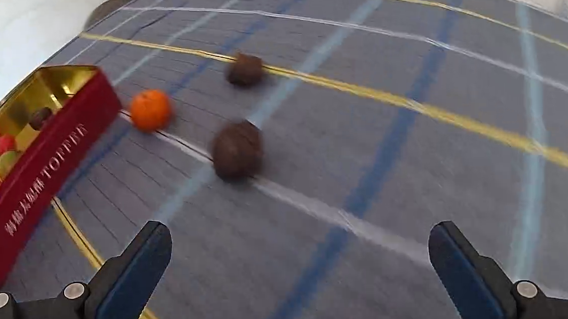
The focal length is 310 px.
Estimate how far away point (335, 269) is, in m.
0.15
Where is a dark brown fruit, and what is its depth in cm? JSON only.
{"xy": [40, 116], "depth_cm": 26.7}
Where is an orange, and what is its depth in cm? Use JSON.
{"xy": [149, 109], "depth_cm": 23.5}
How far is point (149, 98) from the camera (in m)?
0.24
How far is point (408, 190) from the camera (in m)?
0.18
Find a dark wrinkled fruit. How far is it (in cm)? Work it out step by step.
Location: (239, 143)
Endpoints: (233, 123), (241, 178)
Size in pixels = √((241 − 233)² + (178 − 123)²) = 56 px
Real size ≈ 3.6 cm
Depth = focal length × real size / size in pixels = 310 × 3.6 / 56 = 19.9 cm
